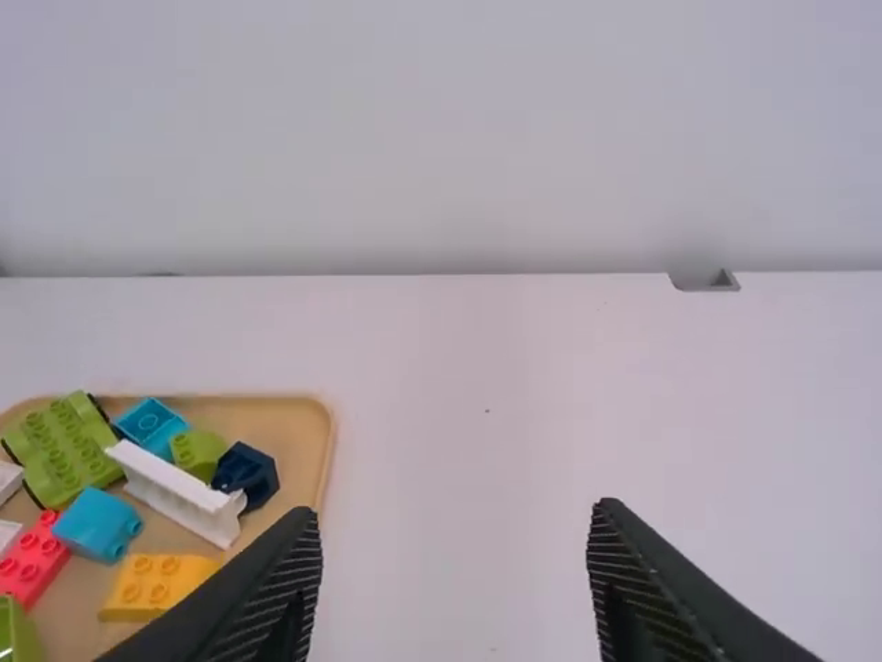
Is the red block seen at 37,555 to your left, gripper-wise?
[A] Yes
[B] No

A

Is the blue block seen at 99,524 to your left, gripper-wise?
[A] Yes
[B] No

A

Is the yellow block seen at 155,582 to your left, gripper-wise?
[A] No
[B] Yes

B

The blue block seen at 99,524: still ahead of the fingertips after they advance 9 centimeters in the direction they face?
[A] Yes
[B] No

A

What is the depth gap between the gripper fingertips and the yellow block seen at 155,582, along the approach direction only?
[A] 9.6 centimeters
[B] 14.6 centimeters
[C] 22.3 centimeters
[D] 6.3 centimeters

B

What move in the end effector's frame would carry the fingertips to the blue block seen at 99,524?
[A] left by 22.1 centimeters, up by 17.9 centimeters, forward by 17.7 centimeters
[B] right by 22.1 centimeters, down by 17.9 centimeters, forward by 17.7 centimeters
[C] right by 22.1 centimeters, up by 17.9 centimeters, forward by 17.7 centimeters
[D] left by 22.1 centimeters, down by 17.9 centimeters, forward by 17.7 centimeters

D

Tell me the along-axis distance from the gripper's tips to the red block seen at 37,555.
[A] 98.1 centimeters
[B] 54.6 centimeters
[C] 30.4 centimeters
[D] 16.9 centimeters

D

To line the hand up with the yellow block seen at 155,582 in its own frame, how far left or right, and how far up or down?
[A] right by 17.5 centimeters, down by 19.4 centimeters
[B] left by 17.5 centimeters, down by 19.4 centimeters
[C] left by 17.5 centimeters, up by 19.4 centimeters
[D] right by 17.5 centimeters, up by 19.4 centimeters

B

